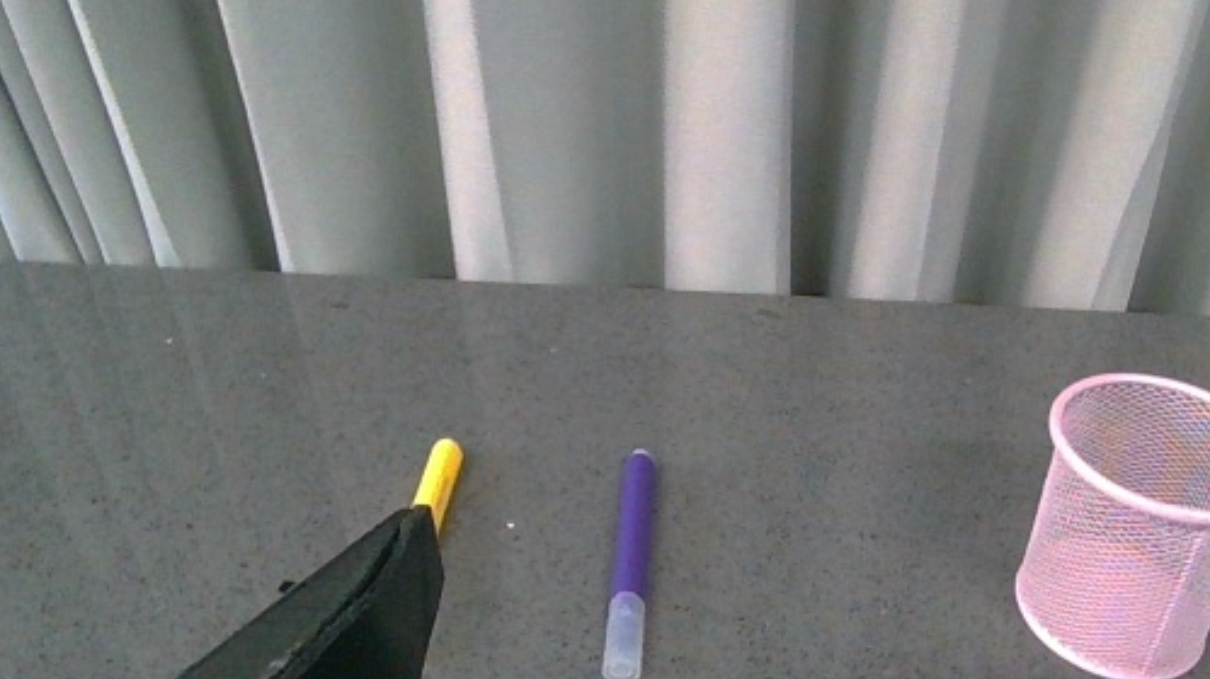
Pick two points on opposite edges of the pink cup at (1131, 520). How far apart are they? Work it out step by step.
True size ≈ 12.4 cm
Opposite edges: (1060, 653), (1201, 391)
Size in pixels = √((1201 − 1060)² + (653 − 391)²) = 298 px
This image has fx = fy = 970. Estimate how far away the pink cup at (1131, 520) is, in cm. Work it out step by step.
Distance from the camera = focal length × true size ÷ size in pixels = 970 × 12.4 ÷ 298 = 40.4 cm
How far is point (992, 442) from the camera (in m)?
0.532
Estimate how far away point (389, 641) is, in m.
0.087
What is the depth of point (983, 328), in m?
0.644
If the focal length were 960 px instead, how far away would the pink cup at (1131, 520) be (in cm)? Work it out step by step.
Distance from the camera = focal length × true size ÷ size in pixels = 960 × 12.4 ÷ 298 = 39.9 cm
